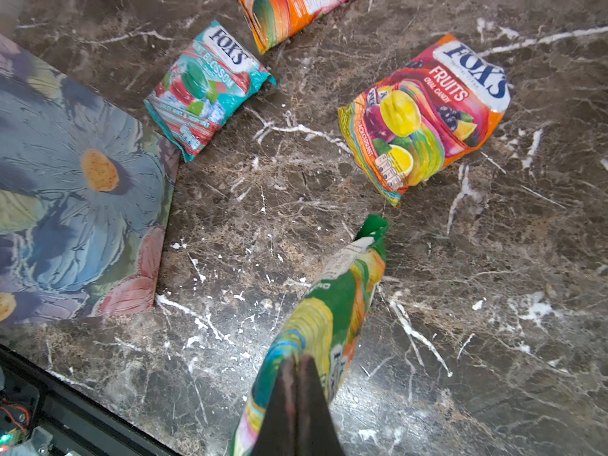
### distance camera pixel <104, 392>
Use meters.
~0.34 meters

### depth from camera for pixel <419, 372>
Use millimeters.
~253 millimeters

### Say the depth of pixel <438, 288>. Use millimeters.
~258 millimeters

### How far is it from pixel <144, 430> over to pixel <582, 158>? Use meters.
~0.55 meters

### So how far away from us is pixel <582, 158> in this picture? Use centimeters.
~24 centimeters

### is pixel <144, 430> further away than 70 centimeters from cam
no

